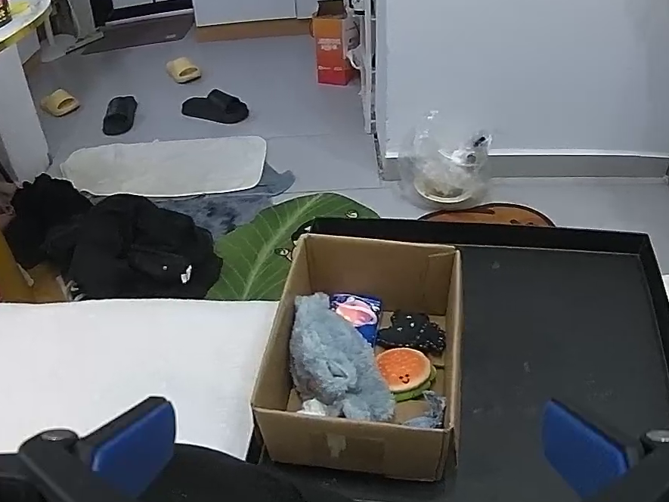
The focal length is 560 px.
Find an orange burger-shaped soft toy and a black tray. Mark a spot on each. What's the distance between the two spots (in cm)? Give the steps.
Orange burger-shaped soft toy: at (404, 368), depth ~ 48.8 cm
Black tray: at (564, 354), depth ~ 53.0 cm
Difference in the image plane ~ 16.4 cm
Depth difference = 53.0 - 48.8 = 4.2 cm
Total distance = sqrt(difference in the image plane**2 + depth difference**2) = sqrt(16.4**2 + 4.2**2) = 16.9 cm
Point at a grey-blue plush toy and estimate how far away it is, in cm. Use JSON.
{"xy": [331, 360], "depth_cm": 42.8}
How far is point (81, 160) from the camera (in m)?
1.618
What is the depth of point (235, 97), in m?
1.779
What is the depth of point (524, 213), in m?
1.394
